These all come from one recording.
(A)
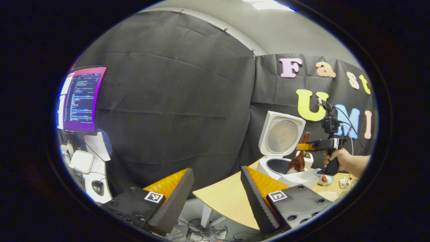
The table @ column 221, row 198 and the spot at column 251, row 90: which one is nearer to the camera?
The table @ column 221, row 198
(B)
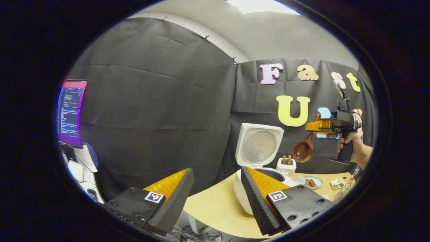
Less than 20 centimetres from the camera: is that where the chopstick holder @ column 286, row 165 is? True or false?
False
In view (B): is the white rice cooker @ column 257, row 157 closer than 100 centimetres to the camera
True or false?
True
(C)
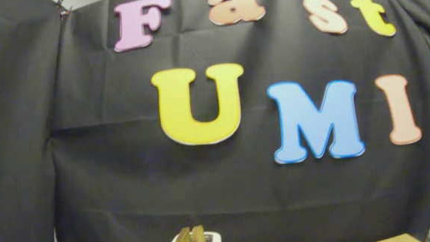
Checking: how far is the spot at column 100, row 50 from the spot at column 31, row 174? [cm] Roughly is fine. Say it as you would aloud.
Seventy-six centimetres
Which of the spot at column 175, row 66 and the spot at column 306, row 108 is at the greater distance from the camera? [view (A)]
The spot at column 306, row 108
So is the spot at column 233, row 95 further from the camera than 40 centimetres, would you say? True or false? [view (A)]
True
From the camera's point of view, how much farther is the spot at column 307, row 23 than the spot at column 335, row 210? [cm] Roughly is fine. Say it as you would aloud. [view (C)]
Sixteen centimetres
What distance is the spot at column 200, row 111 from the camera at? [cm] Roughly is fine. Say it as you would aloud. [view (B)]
Ninety-six centimetres
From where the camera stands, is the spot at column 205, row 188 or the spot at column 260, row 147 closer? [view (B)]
The spot at column 260, row 147
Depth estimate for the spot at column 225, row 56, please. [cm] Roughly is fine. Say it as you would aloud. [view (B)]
One hundred twenty-six centimetres
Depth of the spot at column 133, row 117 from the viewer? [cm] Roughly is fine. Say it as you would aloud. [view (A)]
Fifty centimetres
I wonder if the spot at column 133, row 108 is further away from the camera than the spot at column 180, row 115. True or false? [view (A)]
False
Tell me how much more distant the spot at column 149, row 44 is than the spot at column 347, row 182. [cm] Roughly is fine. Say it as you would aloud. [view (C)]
Twenty-seven centimetres
